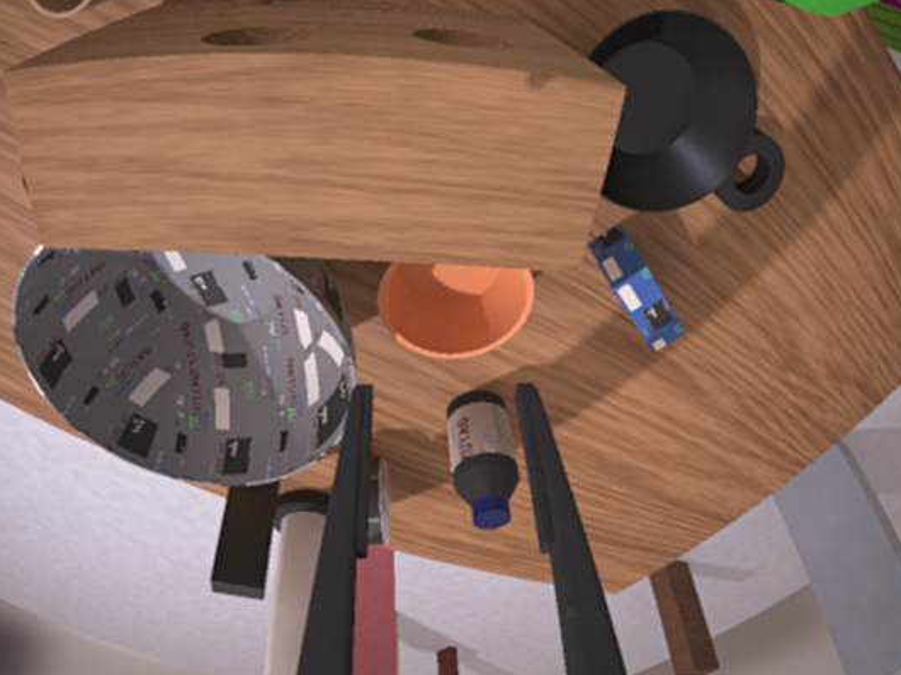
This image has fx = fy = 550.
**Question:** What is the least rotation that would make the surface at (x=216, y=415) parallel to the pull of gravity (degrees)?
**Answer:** 24°.

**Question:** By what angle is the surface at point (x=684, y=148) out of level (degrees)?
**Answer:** 51°.

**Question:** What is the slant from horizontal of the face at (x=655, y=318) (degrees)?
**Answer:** 0°.

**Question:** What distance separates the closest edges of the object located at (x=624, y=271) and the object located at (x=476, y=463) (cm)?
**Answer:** 14 cm.

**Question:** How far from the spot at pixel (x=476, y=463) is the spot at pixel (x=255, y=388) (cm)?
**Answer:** 18 cm.

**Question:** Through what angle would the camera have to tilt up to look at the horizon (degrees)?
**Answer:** 49°.

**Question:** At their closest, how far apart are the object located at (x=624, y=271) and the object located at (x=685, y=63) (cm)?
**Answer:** 3 cm.

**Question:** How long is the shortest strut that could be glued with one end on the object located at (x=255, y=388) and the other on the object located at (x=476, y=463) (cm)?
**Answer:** 12 cm.

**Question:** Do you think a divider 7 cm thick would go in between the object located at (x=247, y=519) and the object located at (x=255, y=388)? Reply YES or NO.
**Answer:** YES.

